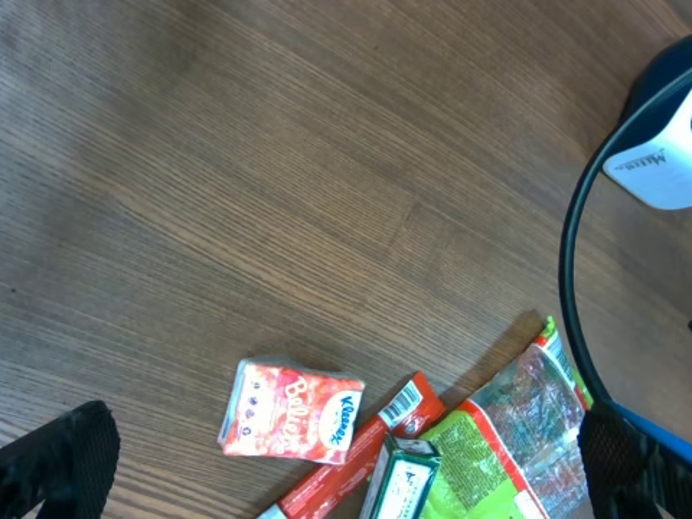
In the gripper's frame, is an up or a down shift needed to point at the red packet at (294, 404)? Move down.
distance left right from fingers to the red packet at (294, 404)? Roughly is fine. Estimate: 3 cm left.
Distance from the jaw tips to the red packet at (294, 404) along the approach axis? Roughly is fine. Approximately 13 cm.
